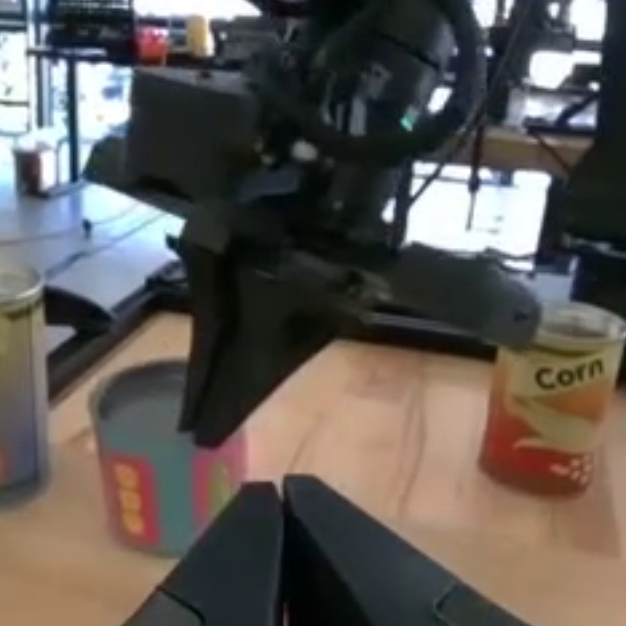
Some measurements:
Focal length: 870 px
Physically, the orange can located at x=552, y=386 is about 10.9 centimeters in length.
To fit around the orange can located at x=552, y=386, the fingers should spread 6.2 centimeters.
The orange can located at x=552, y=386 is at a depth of 46.7 centimeters.
